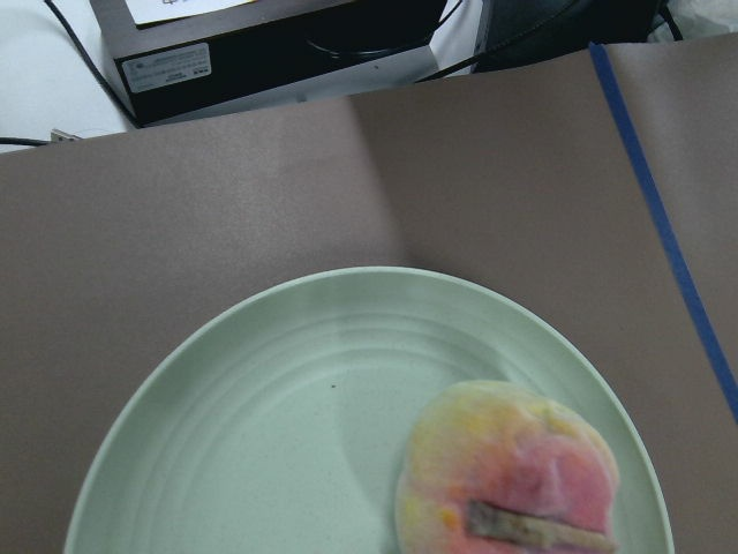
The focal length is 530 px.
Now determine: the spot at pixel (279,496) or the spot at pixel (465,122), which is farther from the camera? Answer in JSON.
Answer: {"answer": "spot at pixel (465,122)"}
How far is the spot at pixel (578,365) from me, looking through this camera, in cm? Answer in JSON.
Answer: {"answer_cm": 23}
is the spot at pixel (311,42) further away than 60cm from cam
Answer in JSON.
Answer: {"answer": false}
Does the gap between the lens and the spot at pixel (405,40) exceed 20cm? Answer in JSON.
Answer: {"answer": true}
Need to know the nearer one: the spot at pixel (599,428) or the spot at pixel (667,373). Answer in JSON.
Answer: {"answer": "spot at pixel (599,428)"}
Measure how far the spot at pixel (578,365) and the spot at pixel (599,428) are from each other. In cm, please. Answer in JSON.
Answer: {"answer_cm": 3}
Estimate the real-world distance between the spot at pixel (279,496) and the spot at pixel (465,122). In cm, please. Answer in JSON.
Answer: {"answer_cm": 21}
